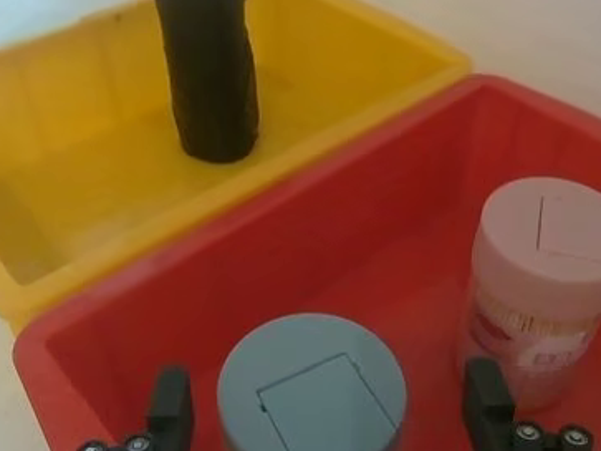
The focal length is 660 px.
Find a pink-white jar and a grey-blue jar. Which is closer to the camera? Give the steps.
Pink-white jar: at (550, 269), depth ≈ 20.4 cm
Grey-blue jar: at (313, 402), depth ≈ 16.9 cm
Depths: 16.9 < 20.4
Closer: grey-blue jar
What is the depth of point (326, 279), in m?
0.296
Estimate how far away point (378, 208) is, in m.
0.295
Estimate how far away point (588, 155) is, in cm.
27.9
